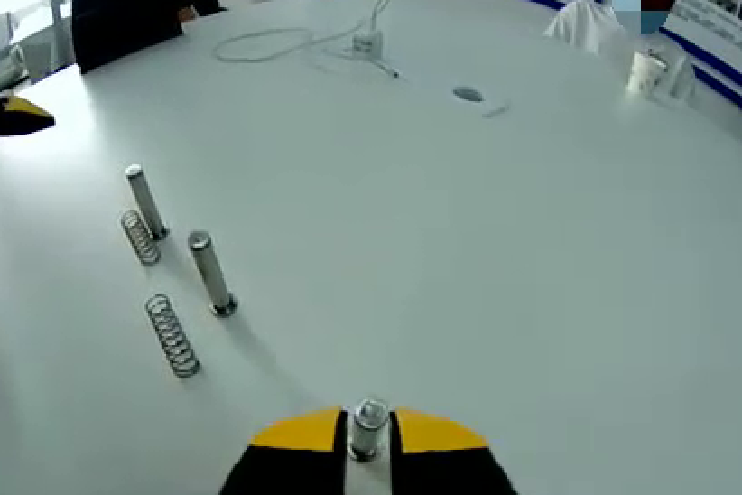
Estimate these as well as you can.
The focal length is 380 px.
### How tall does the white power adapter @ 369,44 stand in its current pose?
39 mm.

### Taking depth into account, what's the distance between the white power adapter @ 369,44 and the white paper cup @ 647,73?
534 mm.

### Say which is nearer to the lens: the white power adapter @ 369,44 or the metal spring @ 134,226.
The metal spring.

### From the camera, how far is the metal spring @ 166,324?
193 mm.

